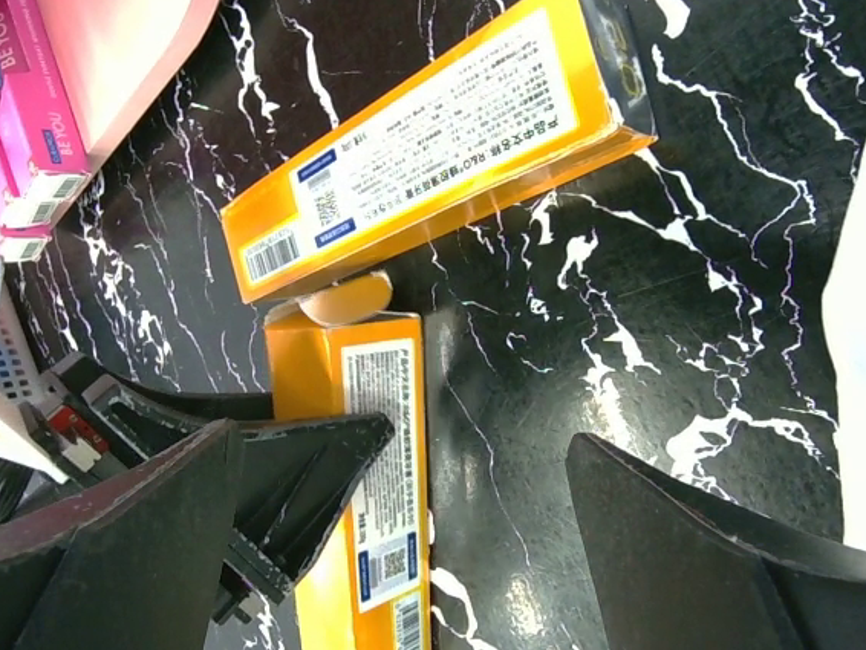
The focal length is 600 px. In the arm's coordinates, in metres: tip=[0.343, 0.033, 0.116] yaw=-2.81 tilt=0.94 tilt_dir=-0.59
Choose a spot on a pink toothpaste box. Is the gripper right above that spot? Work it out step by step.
Pink toothpaste box: at (29, 110)
Going straight down, the gripper lands at: (575, 378)
Gap right in the picture ≈ -0.322 m
Gap up in the picture ≈ 0.137 m
Picture right, in the arm's axes = (cos(yaw), sin(yaw)) = (cos(-2.81), sin(-2.81)) = (-0.946, -0.326)
Picture up, in the arm's axes = (-sin(yaw), cos(yaw)) = (0.326, -0.946)
Move = gap right * picture right + gap up * picture up = -0.322 * (-0.946, -0.326) + 0.137 * (0.326, -0.946) = (0.349, -0.025) m
New position = tip + move = (0.343, 0.033) + (0.349, -0.025) = (0.692, 0.008) m
Distance to move = sqrt(0.349^2 + (-0.025)^2) = 0.350 m
Lined up (within 0.02 m)? 0.350 >= 0.02, so no
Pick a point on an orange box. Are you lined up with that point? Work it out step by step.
Orange box: at (537, 100)
Going straight down, the gripper lands at: (575, 378)
Gap right in the picture ≈ 0.005 m, ignoring height (the point only appears left of the landing spot because of the viewpoint)
Gap up in the picture ≈ 0.091 m
Picture right, in the arm's axes = (cos(yaw), sin(yaw)) = (cos(-2.81), sin(-2.81)) = (-0.946, -0.326)
Picture up, in the arm's axes = (-sin(yaw), cos(yaw)) = (0.326, -0.946)
Move = gap right * picture right + gap up * picture up = 0.005 * (-0.946, -0.326) + 0.091 * (0.326, -0.946) = (0.025, -0.088) m
New position = tip + move = (0.343, 0.033) + (0.025, -0.088) = (0.368, -0.055) m
Distance to move = sqrt(0.025^2 + (-0.088)^2) = 0.091 m
Lined up (within 0.02 m)? 0.091 >= 0.02, so no
